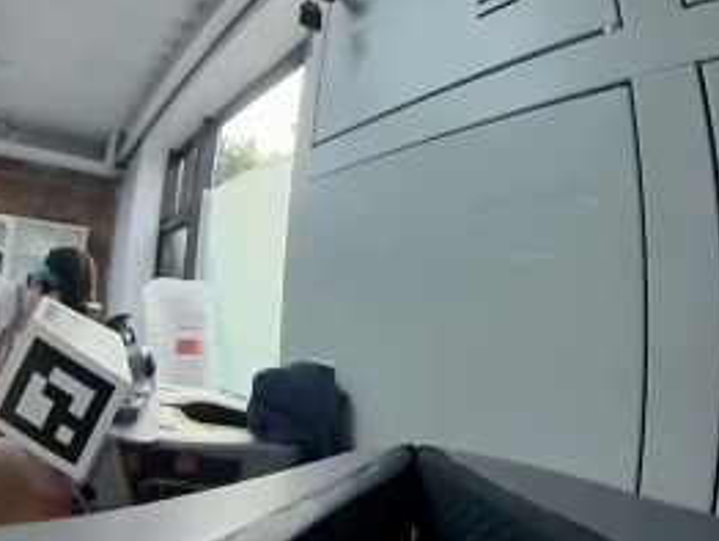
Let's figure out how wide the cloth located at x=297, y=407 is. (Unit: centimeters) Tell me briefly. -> Looks like 6.8 centimetres.
